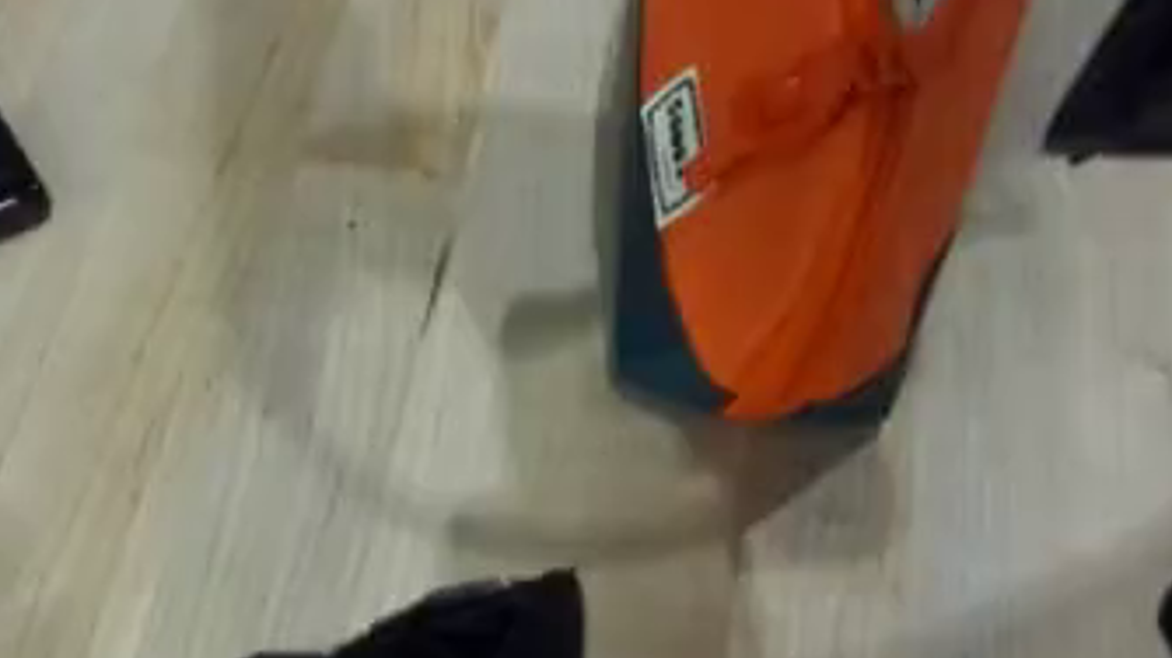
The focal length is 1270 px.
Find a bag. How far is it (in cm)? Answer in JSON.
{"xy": [820, 64], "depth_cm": 27.5}
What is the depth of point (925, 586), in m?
0.330
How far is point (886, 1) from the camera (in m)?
0.277
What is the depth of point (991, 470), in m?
0.347
